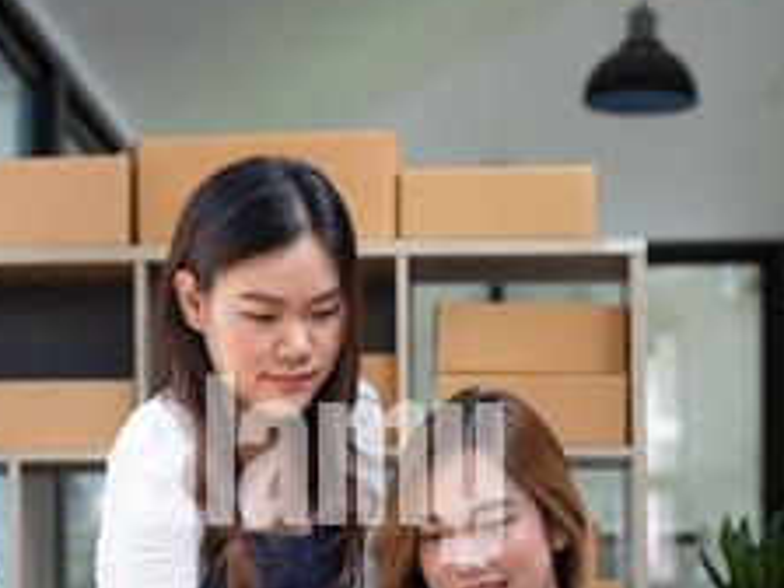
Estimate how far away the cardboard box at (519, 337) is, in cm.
384.2
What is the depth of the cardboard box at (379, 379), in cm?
383.2
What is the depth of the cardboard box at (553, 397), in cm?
380.5
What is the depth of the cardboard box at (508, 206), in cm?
380.7
